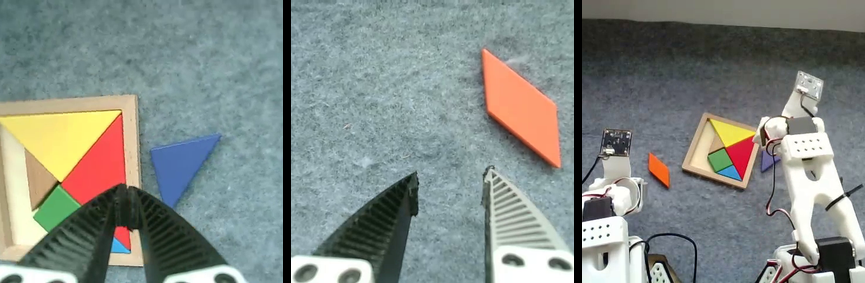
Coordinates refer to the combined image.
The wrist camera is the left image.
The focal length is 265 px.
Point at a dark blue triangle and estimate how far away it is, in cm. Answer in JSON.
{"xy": [180, 162], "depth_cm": 17.4}
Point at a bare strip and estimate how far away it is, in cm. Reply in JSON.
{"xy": [12, 195], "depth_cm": 21.0}
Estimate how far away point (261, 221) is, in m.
0.18
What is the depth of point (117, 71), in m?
0.19
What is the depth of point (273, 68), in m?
0.17
